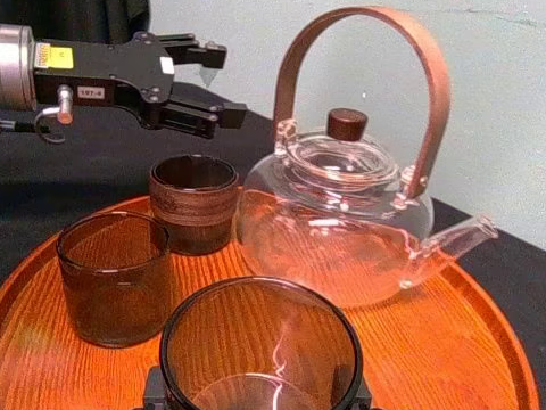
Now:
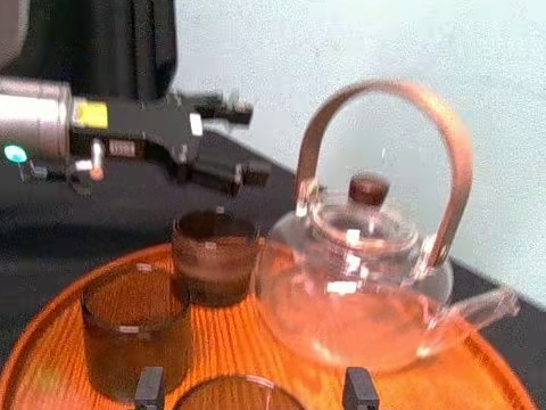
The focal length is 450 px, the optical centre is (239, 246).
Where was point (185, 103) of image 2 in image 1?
[155, 41]
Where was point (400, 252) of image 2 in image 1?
[381, 185]
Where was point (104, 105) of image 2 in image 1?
[69, 48]
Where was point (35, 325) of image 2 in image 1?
[14, 278]
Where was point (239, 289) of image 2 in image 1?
[221, 236]
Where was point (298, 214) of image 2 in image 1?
[277, 154]
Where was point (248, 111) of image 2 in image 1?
[221, 49]
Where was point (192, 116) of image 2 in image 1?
[163, 58]
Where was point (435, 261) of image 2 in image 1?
[415, 192]
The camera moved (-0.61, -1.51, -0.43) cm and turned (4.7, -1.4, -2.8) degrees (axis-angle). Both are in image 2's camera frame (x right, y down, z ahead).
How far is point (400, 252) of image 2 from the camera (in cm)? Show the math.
Match in image 1: (381, 185)
Lens distortion: small
With the camera's turn undone = (381, 185) rotated by (-4.7, 1.4, 2.8) degrees = (394, 229)
Shift in y = 229 - 252 = -23 px
Pixels from centre = 229 - 246 = -17 px
Depth = (focal length · move down - pixels from centre · move ahead) / shift = (450 · (-1.51) - (-17) · (-0.43)) / (-23) = (-679.5 - 7.31) / (-23) = -686.81 / (-23) = 29.9 cm
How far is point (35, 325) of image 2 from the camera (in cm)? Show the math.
Match in image 1: (14, 278)
Lens distortion: small
With the camera's turn undone = (14, 278) rotated by (-4.7, 1.4, 2.8) degrees = (24, 304)
Shift in y = 304 - 325 = -21 px
Pixels from centre = 304 - 246 = 58 px
Depth = (focal length · move down - pixels from centre · move ahead) / shift = (450 · (-1.51) - 58 · (-0.43)) / (-21) = (-679.5 - (-24.94)) / (-21) = -654.56 / (-21) = 31.2 cm
